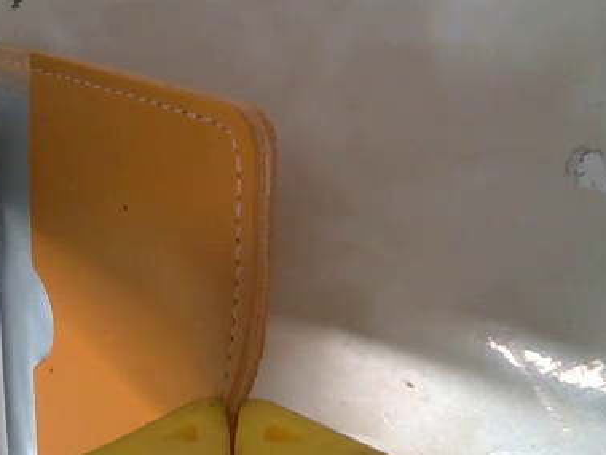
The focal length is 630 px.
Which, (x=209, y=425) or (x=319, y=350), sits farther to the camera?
(x=319, y=350)

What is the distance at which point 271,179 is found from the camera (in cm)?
10.6

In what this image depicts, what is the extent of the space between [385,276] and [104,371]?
5.4cm

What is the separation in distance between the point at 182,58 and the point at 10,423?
8.7 centimetres

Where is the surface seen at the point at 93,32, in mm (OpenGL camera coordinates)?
(-39, 36, -111)

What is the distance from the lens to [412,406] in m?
0.120

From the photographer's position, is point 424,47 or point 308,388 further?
point 308,388

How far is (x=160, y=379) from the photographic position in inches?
4.22

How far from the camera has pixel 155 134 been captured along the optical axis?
0.096m

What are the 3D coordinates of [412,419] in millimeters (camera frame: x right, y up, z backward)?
(20, -35, -121)

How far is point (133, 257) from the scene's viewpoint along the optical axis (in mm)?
104

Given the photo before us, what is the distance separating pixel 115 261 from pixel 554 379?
0.077m

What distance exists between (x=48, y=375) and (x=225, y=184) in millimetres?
60

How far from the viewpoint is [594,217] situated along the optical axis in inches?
4.04

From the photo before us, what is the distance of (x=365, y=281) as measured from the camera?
11.4 cm

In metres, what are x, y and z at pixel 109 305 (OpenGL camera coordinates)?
(-0.034, -0.014, -0.109)

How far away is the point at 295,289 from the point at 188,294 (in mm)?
24

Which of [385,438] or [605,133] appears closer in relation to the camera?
[605,133]

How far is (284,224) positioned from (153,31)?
0.042m

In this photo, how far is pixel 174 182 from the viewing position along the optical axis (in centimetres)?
9.7

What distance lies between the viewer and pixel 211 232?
0.097 meters
